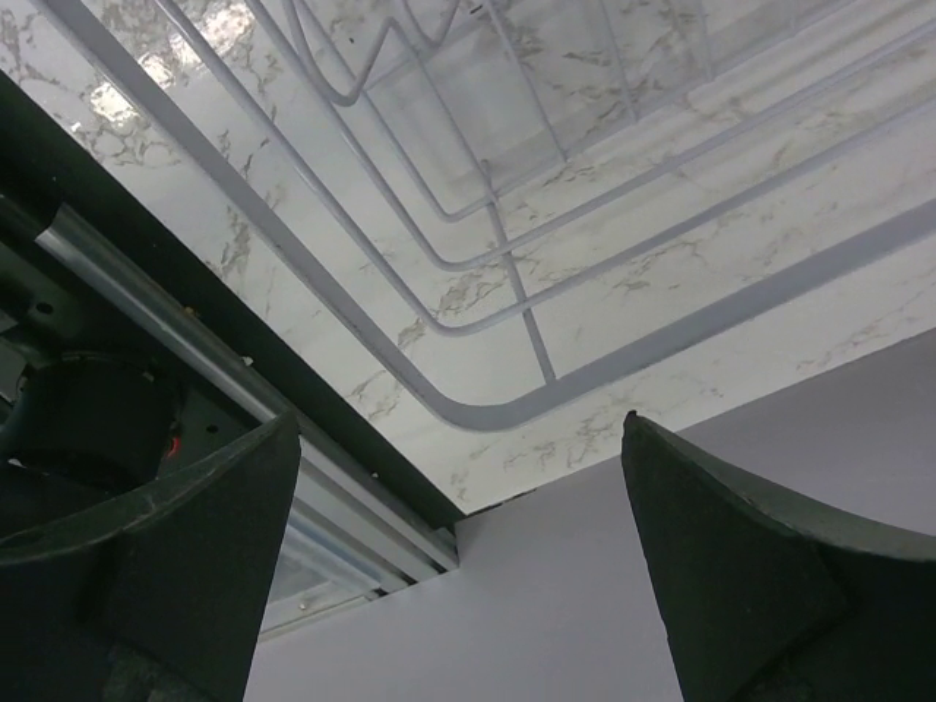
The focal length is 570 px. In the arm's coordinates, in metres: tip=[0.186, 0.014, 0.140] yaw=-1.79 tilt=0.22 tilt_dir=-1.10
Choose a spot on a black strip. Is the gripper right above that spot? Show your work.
Black strip: pixel (60, 171)
Spot straight below the gripper: (407, 200)
Error right in the image ~ -0.133 m
Error up in the image ~ 0.022 m
Image right, in the arm's axes = (cos(yaw), sin(yaw)) = (cos(-1.79), sin(-1.79)) = (-0.217, -0.976)
Image up, in the arm's axes = (-sin(yaw), cos(yaw)) = (0.976, -0.217)
Move = error right * image right + error up * image up = -0.133 * (-0.217, -0.976) + 0.022 * (0.976, -0.217) = (0.050, 0.125) m
New position = tip + move = (0.186, 0.014) + (0.050, 0.125) = (0.236, 0.139) m
Length of the move = sqrt(0.050**2 + 0.125**2) = 0.135 m
Lined up (within 0.02 m)? 0.135 >= 0.02, so no
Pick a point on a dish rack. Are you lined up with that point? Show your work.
Dish rack: pixel (414, 35)
Spot straight below the gripper: (407, 200)
Error right in the image ~ 0.006 m
Error up in the image ~ 0.065 m
Image right, in the arm's axes = (cos(yaw), sin(yaw)) = (cos(-1.79), sin(-1.79)) = (-0.217, -0.976)
Image up, in the arm's axes = (-sin(yaw), cos(yaw)) = (0.976, -0.217)
Move = error right * image right + error up * image up = 0.006 * (-0.217, -0.976) + 0.065 * (0.976, -0.217) = (0.062, -0.020) m
New position = tip + move = (0.186, 0.014) + (0.062, -0.020) = (0.248, -0.006) m
Length of the move = sqrt(0.062**2 + (-0.020)**2) = 0.065 m
Lined up (within 0.02 m)? 0.065 >= 0.02, so no
